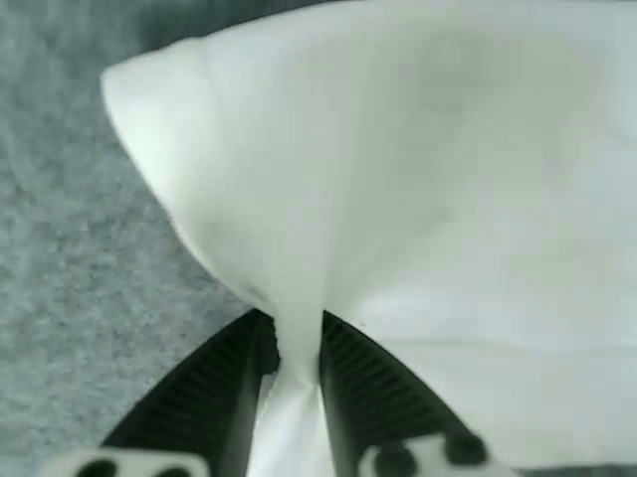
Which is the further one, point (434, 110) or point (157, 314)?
point (157, 314)

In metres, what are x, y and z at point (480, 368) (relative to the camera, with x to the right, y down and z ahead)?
(0.049, 0.039, 0.136)

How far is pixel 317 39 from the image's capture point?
96mm

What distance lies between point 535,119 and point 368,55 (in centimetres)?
4.3

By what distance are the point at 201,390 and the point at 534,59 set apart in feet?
0.337

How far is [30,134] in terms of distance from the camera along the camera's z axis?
0.109 m

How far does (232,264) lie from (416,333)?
5.6cm

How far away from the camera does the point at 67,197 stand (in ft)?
0.382

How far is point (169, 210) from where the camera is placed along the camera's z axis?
0.375 feet

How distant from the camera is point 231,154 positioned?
10.7 cm

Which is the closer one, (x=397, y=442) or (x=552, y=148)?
(x=397, y=442)

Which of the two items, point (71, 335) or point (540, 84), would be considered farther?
point (71, 335)

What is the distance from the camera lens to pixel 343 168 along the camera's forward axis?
0.110 metres

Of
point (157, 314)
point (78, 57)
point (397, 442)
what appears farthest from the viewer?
point (157, 314)

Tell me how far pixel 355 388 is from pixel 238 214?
5.1 centimetres

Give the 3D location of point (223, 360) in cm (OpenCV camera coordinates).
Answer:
(-2.2, 2.8, 10.4)

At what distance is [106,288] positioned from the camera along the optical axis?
0.129m

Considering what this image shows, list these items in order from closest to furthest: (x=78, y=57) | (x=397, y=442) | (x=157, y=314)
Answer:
(x=397, y=442) → (x=78, y=57) → (x=157, y=314)

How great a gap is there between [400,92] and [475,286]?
0.057 m

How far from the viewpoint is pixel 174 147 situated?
105 mm

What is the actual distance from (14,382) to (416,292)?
0.130 meters

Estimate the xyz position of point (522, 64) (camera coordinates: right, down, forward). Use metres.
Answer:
(0.046, -0.040, 0.101)

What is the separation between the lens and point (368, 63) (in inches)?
3.90
